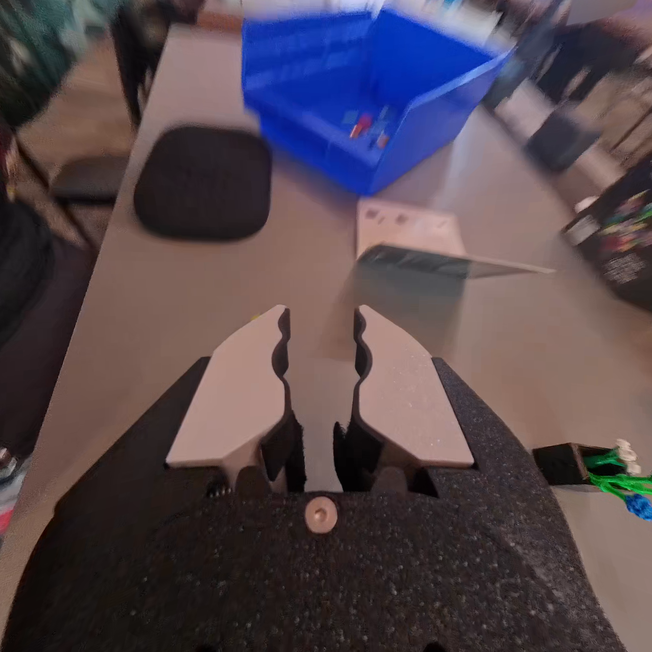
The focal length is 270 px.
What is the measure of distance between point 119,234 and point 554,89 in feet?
9.028

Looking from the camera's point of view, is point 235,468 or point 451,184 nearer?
point 235,468

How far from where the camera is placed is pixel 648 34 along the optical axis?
1.179 m

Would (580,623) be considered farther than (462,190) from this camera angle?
No

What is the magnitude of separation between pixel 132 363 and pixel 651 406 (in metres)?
0.429

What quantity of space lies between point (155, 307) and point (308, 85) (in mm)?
376

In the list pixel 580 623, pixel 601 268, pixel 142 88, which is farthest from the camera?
pixel 142 88

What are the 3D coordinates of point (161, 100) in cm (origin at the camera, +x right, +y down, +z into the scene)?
(-22.5, -31.0, 37.6)

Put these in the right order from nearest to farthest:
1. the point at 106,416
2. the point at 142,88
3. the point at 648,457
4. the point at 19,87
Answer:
the point at 106,416, the point at 648,457, the point at 19,87, the point at 142,88

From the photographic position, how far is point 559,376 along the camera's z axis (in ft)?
0.798

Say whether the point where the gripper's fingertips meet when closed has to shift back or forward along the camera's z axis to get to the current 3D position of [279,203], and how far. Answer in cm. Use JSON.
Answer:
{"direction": "forward", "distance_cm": 16.2}

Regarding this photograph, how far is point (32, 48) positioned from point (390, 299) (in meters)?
0.389

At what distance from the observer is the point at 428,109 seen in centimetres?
27.5

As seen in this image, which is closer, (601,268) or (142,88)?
(601,268)

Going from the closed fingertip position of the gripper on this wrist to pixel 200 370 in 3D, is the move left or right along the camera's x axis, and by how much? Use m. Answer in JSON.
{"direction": "left", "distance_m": 0.038}

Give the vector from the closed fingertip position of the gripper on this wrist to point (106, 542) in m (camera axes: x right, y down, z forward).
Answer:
(-0.038, 0.047, -0.095)

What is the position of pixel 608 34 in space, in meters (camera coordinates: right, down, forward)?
(1.445, -1.490, 1.400)

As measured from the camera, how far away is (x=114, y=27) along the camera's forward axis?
2.429 feet

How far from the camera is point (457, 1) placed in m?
0.590

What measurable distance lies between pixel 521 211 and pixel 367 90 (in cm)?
34.6

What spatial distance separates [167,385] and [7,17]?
0.330 meters

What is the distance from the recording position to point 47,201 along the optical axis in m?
1.186

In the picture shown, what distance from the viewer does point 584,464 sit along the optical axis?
18.4 cm

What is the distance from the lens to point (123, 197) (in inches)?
10.81

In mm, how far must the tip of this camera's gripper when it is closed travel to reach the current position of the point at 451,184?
349

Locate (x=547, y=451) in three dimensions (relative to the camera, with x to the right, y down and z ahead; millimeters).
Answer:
(156, 88, 193)

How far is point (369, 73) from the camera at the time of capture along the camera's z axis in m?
0.471
